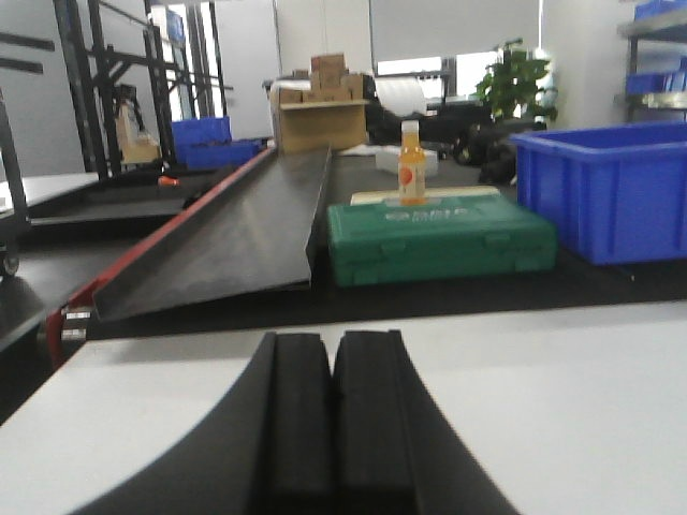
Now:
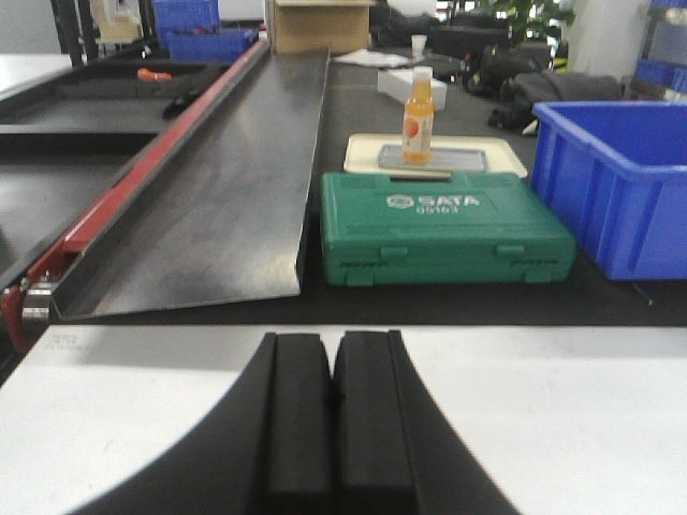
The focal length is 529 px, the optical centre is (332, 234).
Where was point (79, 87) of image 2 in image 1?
[106, 194]
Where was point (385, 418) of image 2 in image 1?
on the gripper
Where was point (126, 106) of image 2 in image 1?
[148, 204]
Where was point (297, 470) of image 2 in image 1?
on the gripper
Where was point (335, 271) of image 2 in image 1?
[343, 271]
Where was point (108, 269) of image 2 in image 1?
[140, 288]
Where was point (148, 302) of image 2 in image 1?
[177, 300]
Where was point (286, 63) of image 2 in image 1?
[291, 157]
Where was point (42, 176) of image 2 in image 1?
[74, 255]
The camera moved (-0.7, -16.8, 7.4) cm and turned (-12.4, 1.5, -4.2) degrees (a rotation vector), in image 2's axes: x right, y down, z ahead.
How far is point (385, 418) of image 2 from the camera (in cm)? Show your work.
In image 1: it moves with the camera, so can't triangulate
Depth by eye ≈ 8.7 cm
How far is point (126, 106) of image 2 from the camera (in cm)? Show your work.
In image 1: (148, 204)
Lens distortion: small
With the camera's turn undone = (148, 204) rotated by (12.4, -1.5, 4.2) degrees = (132, 70)
Disparity in y = 70 − 106 = -36 px
Pixels from centre = 70 − 234 = -164 px
Depth = (focal length × move down − pixels from centre × move ahead) ÷ disparity = (529 × (-16.8) − (-164) × 7.4) ÷ (-36) = (-8887.2 − (-1213.6)) ÷ (-36) = -7673.6 ÷ (-36) = 213.2 cm
